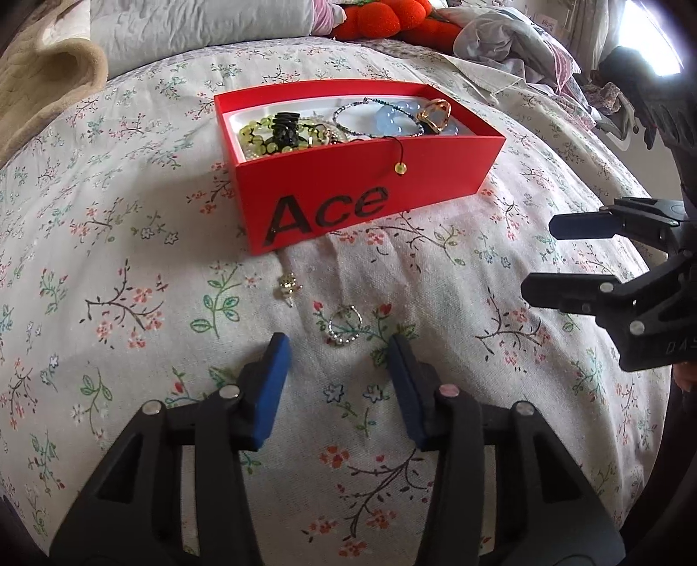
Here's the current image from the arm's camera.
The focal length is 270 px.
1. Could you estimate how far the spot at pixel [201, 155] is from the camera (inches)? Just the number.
7.0
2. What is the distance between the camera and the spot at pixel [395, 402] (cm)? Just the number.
10.8
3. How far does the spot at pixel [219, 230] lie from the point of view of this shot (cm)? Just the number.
14.6
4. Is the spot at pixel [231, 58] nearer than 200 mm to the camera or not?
No.
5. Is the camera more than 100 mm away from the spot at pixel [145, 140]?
Yes.
